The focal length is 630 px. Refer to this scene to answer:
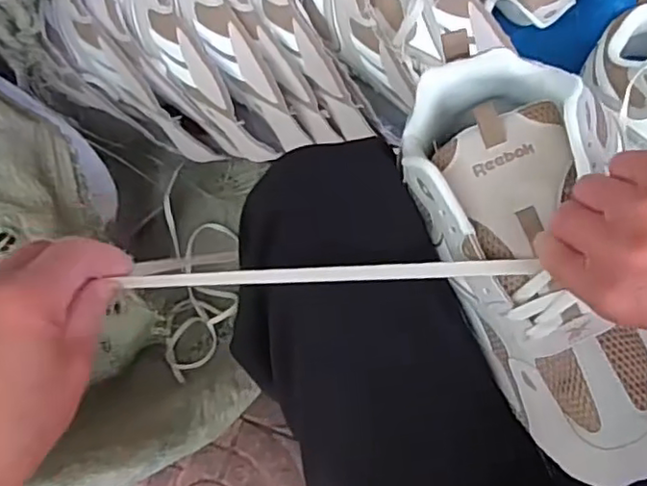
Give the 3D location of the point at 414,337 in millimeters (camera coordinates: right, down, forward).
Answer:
(52, 52, 347)

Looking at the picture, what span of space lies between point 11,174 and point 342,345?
365mm

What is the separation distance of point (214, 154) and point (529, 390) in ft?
1.541

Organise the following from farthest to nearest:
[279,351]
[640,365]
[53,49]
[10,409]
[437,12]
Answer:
[53,49] > [437,12] > [279,351] > [640,365] > [10,409]

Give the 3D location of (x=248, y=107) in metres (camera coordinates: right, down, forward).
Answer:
(-0.073, -0.140, 0.673)

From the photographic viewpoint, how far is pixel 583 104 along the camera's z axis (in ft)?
1.035

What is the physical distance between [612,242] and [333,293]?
144mm

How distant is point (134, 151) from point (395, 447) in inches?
21.63

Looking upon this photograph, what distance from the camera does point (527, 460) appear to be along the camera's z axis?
366 millimetres

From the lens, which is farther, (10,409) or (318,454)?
(318,454)

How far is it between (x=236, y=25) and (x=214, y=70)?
0.048 m

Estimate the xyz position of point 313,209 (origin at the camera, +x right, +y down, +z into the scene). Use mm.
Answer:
(-3, -18, 349)

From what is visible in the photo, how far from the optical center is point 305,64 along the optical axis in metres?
0.626

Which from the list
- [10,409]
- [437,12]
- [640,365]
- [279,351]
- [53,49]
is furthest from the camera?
[53,49]

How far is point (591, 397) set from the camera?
0.306 metres

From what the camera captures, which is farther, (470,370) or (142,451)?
(142,451)

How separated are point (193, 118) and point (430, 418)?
0.444 meters

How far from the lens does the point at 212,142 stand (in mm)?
699

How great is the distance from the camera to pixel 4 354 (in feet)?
0.831

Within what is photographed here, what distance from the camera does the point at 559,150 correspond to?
1.060ft

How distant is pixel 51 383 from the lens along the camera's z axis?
0.265 metres

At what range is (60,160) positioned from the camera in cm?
60.2

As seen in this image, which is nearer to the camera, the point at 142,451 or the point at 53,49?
the point at 142,451
